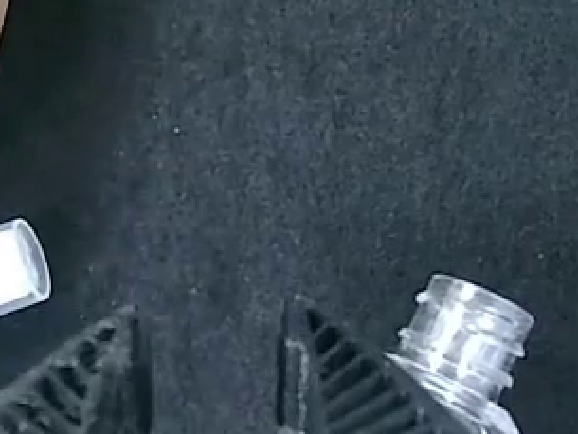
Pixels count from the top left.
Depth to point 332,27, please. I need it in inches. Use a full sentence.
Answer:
The distance between the lens and point 332,27 is 8.8 inches.
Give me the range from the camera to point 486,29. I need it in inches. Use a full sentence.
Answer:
Judging by eye, point 486,29 is 8.6 inches from the camera.
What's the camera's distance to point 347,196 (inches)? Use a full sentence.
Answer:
The distance from the camera to point 347,196 is 8.4 inches.
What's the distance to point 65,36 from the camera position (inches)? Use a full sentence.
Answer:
The camera sees point 65,36 at a depth of 9.1 inches.
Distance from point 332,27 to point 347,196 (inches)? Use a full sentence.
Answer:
The distance from point 347,196 to point 332,27 is 1.8 inches.
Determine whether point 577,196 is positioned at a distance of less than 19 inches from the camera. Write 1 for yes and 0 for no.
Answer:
1
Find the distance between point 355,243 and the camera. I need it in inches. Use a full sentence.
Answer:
In this image, the depth of point 355,243 is roughly 8.3 inches.
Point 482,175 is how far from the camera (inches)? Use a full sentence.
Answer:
Relative to the camera, point 482,175 sits at a depth of 8.4 inches.
